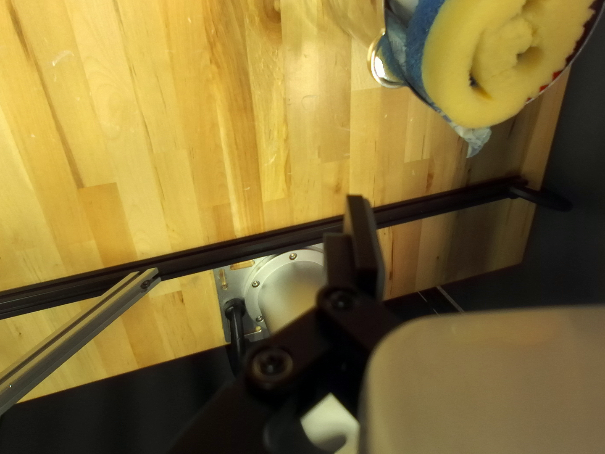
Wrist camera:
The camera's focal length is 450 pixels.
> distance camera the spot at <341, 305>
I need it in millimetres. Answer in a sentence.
The distance between the lens and the spot at <341, 305> is 101 millimetres.
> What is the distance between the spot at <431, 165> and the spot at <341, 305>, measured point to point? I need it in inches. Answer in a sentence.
A straight line from the spot at <431, 165> to the spot at <341, 305> would be 18.9 inches long.
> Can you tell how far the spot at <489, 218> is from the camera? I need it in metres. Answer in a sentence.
The spot at <489, 218> lies at roughly 0.627 metres from the camera.
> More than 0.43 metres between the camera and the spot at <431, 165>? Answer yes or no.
Yes
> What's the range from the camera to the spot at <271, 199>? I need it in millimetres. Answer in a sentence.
From the lens, the spot at <271, 199> is about 500 millimetres away.
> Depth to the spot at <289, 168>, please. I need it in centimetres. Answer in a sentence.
The spot at <289, 168> appears at a camera distance of 48.7 centimetres.
